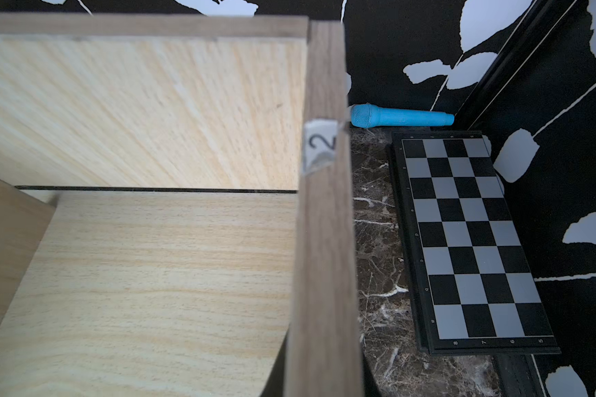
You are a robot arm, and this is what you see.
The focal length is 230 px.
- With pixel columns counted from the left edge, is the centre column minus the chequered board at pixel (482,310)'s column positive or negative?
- negative
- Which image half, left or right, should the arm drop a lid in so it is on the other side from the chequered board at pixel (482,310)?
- left
